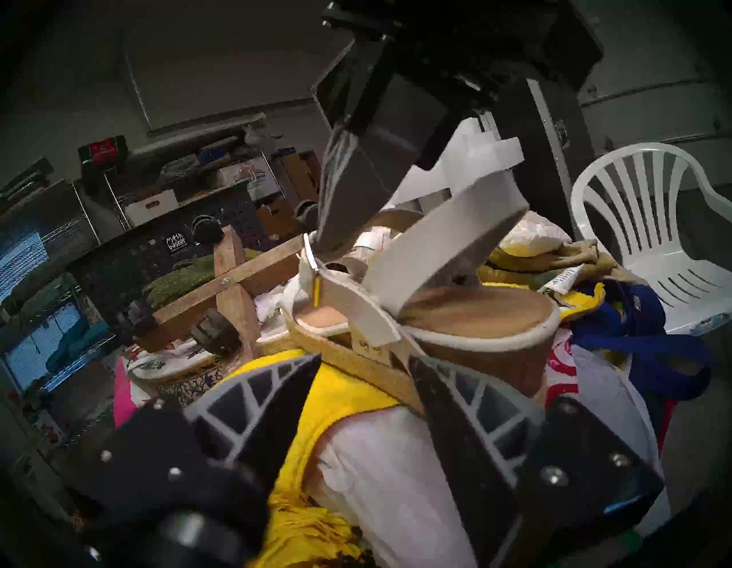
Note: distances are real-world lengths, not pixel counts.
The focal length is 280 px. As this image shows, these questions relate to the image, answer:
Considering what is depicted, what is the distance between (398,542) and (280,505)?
105 millimetres

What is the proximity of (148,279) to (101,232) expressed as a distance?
1.931m

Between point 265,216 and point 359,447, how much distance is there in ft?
7.564

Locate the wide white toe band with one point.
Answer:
(447, 246)

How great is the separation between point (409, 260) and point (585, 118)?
3.160 m

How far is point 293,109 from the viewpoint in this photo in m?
2.895

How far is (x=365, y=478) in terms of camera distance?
0.126 metres

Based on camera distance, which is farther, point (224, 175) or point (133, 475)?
point (224, 175)

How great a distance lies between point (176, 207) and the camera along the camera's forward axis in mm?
1746

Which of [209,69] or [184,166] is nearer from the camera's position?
[184,166]

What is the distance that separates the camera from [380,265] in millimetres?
124

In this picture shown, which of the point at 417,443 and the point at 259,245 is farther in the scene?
the point at 259,245

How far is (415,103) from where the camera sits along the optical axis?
0.103m

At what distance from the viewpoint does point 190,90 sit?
2.121 m

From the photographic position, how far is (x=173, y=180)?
181.4 centimetres

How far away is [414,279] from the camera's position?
0.116 meters

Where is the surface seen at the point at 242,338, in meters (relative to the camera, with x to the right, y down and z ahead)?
(-0.137, 0.065, 0.307)

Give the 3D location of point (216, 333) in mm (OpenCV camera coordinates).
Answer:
(-150, 53, 274)
